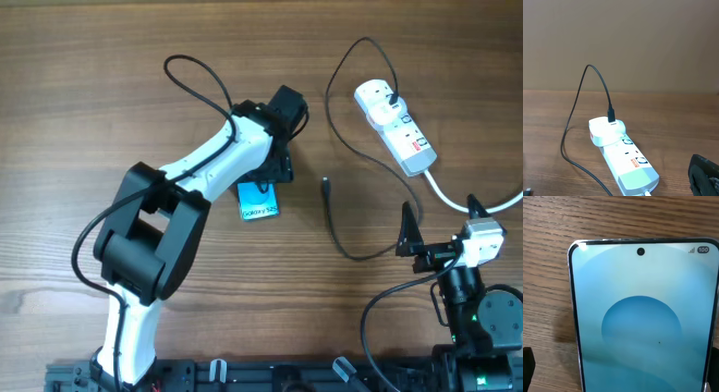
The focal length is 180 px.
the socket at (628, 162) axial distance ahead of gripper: 15.7 cm
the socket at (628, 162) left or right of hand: right
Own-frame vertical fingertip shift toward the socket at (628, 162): down
